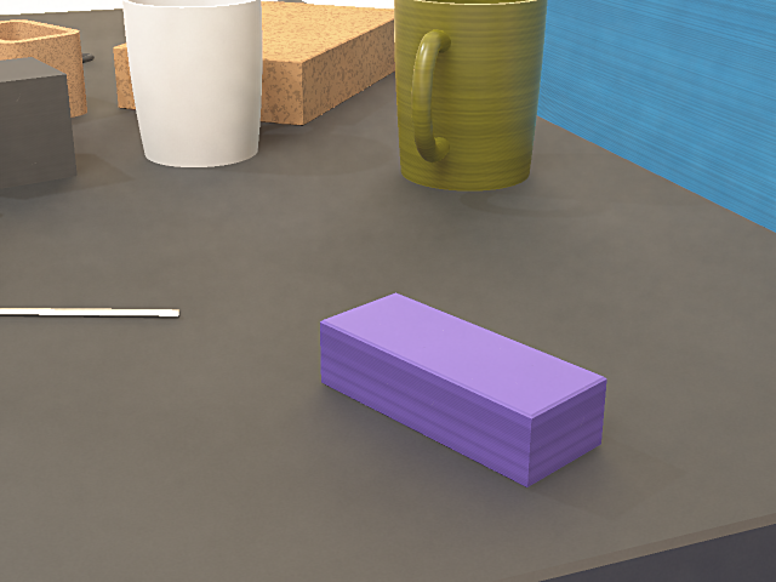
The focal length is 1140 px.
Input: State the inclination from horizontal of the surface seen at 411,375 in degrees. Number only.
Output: 90
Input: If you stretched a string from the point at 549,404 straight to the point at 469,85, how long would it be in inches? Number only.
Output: 10.8
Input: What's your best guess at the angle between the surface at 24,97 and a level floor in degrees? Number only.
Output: 90
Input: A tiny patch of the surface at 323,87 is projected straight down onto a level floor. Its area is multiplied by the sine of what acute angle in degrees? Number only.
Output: 0
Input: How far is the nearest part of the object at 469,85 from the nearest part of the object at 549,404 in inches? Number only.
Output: 6.6
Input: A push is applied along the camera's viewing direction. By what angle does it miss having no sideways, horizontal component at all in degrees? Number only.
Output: 67
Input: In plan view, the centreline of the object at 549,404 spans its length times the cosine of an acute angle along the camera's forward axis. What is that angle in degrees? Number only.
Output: 44
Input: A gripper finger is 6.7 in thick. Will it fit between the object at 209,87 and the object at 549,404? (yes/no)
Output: Yes.
